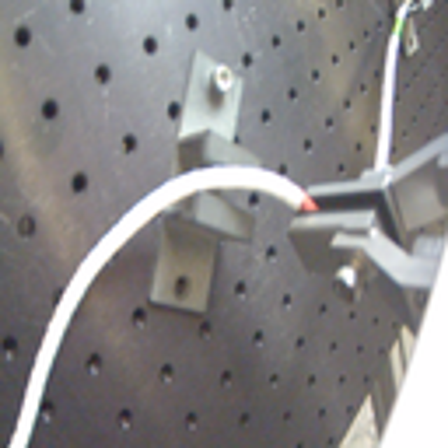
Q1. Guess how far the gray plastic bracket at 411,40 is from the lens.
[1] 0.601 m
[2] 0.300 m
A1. 2

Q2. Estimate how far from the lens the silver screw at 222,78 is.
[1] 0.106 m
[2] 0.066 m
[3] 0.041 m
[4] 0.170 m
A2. 4

